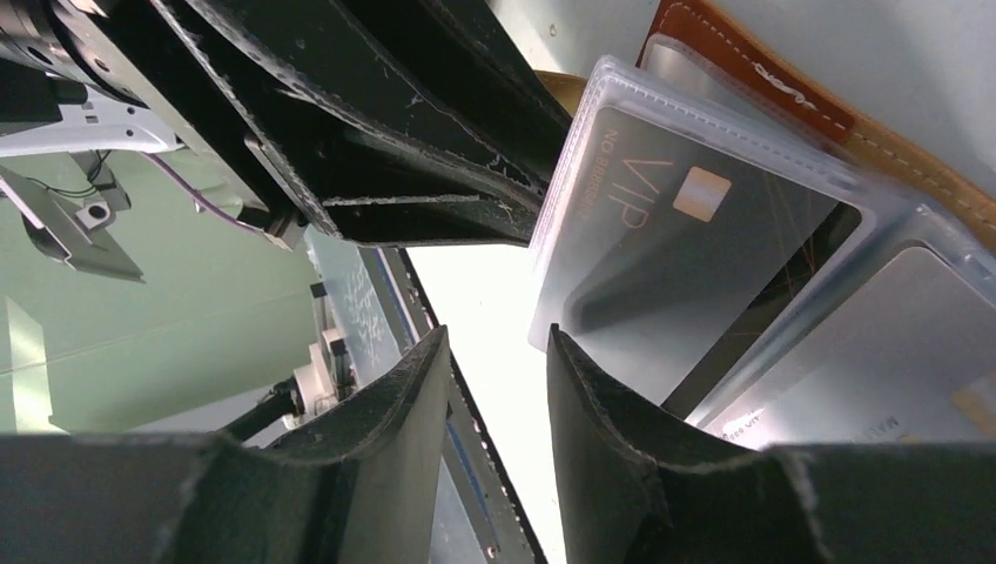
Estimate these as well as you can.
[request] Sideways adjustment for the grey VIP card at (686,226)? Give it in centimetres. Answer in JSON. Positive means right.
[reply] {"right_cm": 4.3}
